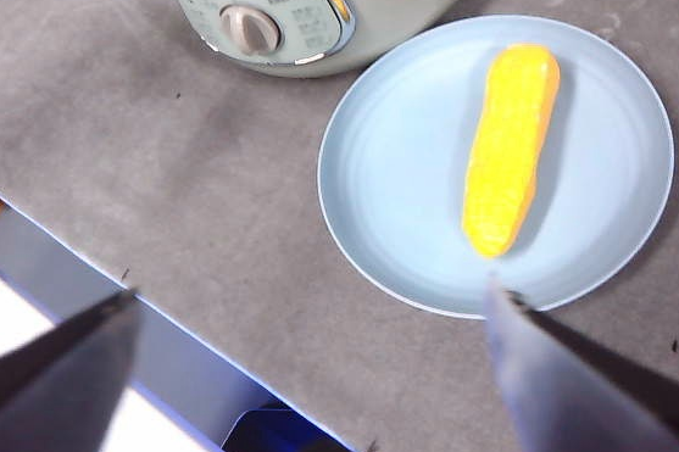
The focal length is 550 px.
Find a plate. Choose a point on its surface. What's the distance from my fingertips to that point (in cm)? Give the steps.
Where the fingertips would meet: at (316, 300), depth ≈ 13.4 cm
Plate: at (393, 173), depth ≈ 36.3 cm
Forward = object depth - fingertip depth = 36.3 - 13.4 = 22.9 cm
Right of the fingertips ≈ 5.1 cm
Down from the fingertips ≈ -4.0 cm
Straight-line distance = sqrt(forward^2 + right^2 + down^2) = sqrt(22.9^2 + 5.1^2 + (-4.0)^2) = 23.8 cm
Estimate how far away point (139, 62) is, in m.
0.505
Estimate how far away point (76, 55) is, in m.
0.542
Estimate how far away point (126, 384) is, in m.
0.120
